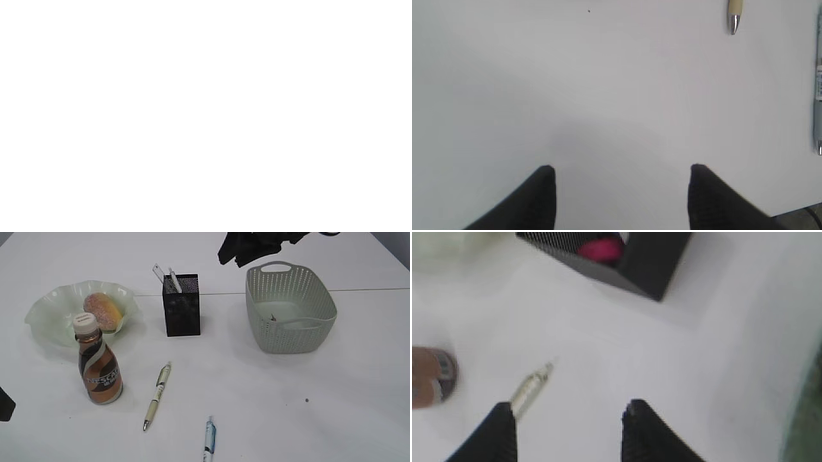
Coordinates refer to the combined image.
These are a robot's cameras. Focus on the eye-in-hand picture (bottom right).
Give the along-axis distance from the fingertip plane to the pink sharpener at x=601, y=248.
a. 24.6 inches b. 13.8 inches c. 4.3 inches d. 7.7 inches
d. 7.7 inches
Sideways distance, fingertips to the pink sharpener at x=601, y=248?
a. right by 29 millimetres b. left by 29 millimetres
a. right by 29 millimetres
